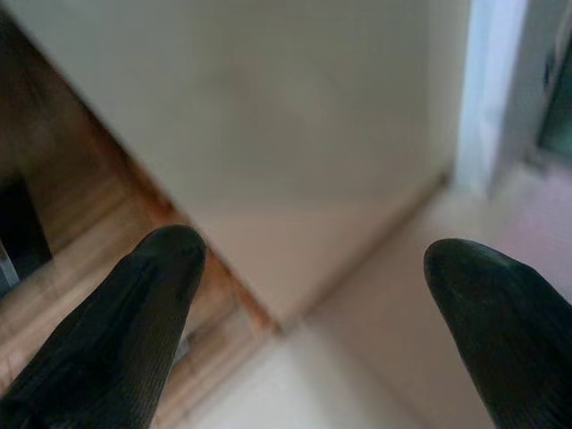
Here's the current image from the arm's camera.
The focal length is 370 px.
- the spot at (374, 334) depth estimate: 79 centimeters
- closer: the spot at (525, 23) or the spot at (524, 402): the spot at (524, 402)
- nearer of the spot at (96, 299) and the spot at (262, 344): the spot at (96, 299)
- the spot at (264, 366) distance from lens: 80 centimeters
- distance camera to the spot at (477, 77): 68 centimeters
